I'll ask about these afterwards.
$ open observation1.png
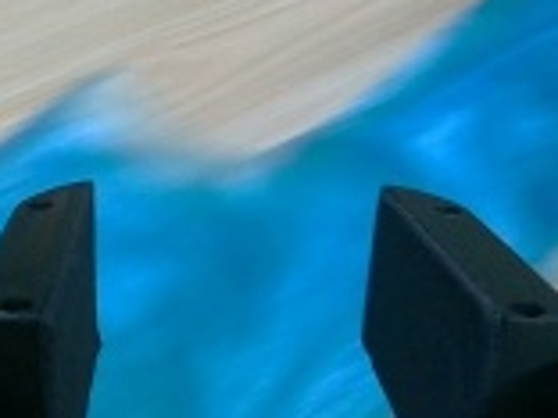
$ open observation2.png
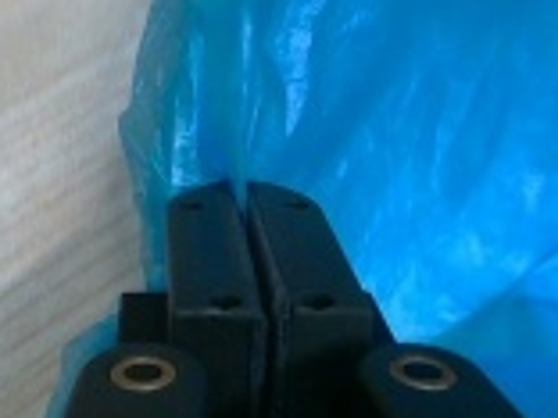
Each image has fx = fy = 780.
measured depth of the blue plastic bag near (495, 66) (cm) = 12.0
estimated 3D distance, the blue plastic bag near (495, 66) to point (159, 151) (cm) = 5.3
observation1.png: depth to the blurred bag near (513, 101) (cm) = 22.4
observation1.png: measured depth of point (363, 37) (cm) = 23.1
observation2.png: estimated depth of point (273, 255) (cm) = 8.7
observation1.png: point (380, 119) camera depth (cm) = 21.7
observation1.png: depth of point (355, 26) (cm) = 23.2
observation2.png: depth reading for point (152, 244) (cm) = 10.4
